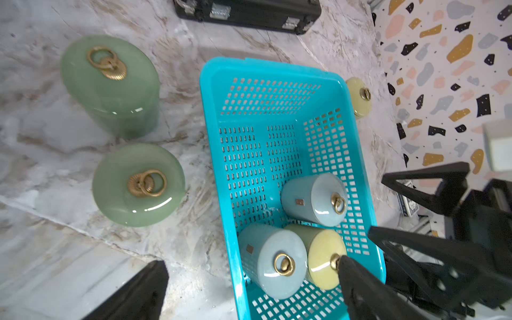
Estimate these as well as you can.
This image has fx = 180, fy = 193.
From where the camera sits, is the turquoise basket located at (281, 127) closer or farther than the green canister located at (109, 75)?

farther

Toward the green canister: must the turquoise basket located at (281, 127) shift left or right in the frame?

left

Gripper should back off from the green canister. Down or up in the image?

down

